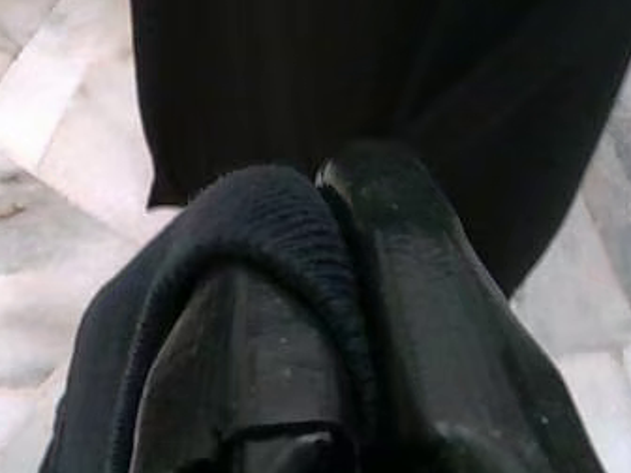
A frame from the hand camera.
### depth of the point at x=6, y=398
Around 751 mm

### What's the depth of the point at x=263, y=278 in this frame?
Around 65 mm

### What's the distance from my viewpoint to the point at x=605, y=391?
Around 878 mm

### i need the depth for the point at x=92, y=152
Around 958 mm

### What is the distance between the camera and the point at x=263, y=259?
Around 65 mm

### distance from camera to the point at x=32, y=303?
Around 819 mm

